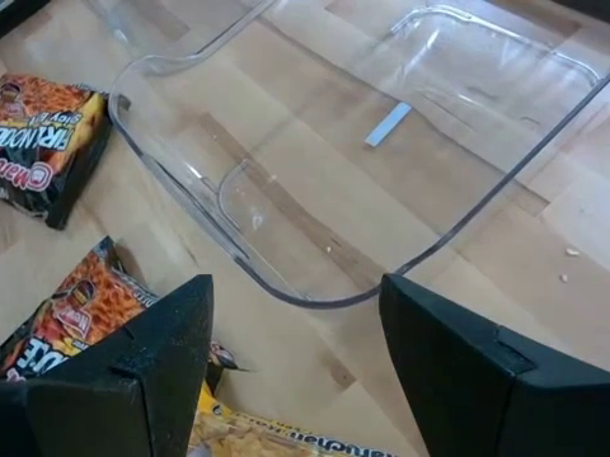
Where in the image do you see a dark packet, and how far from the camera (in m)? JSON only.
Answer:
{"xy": [29, 141], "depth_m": 0.304}

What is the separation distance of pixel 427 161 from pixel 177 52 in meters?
0.246

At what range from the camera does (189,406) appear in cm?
8.3

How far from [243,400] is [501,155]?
207 millimetres

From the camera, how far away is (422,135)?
10.91 inches

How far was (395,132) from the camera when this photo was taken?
282mm

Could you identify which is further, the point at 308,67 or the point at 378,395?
the point at 308,67

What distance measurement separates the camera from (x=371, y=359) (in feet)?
0.726

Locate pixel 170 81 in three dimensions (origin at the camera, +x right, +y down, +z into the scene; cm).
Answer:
(-11.7, -12.7, 35.1)

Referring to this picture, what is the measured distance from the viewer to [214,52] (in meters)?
0.356

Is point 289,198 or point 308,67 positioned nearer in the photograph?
point 289,198

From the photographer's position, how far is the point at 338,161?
28.1 cm

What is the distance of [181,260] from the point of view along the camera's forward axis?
10.62 inches

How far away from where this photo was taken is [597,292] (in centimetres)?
21.6

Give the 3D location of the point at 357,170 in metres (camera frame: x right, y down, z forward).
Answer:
(0.033, -0.038, 0.275)

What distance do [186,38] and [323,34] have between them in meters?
0.130

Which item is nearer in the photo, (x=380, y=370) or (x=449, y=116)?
(x=380, y=370)

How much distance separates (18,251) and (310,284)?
0.760 ft
